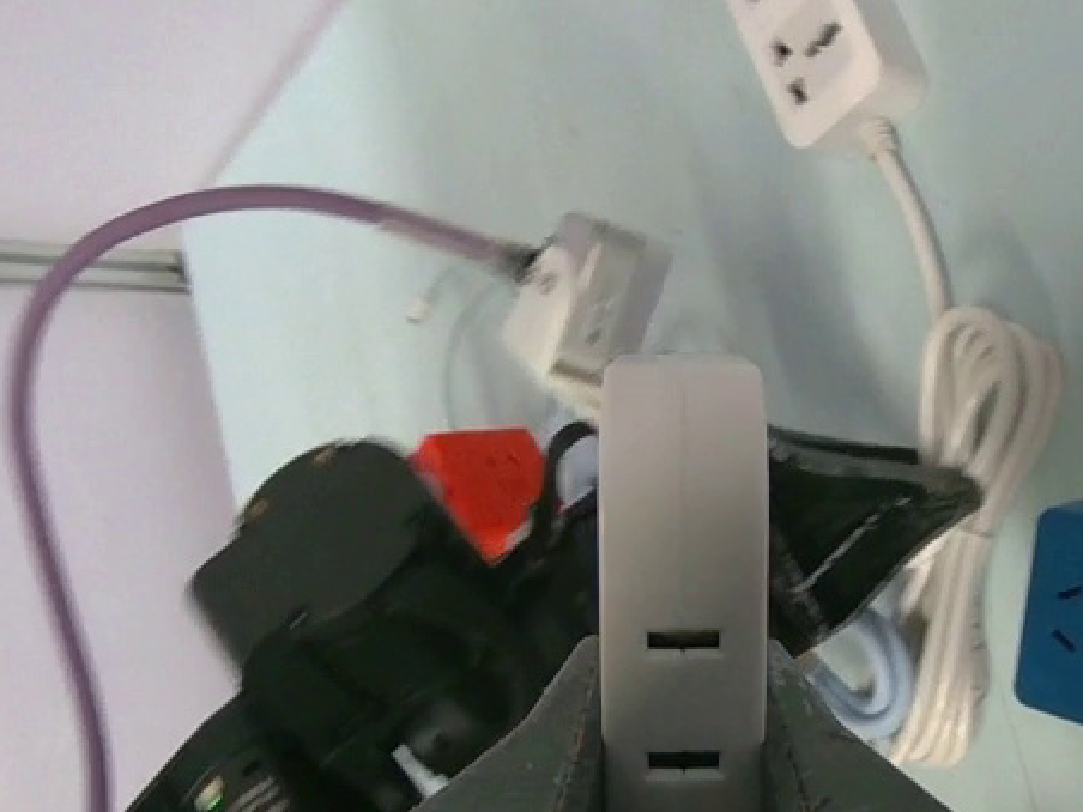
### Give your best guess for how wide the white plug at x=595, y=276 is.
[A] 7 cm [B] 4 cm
B

